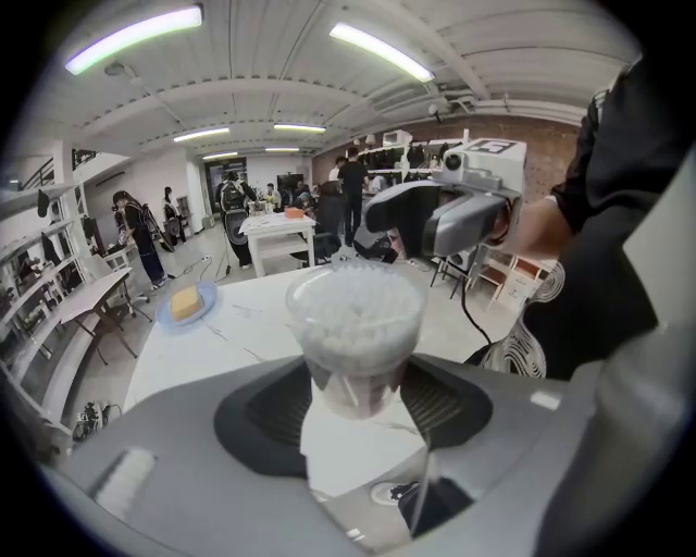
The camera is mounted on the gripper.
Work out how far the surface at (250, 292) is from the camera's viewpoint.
0.55 metres.

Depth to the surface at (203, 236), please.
Maybe 3.78 metres.

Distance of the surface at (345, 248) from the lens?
It's 3.02 metres away.

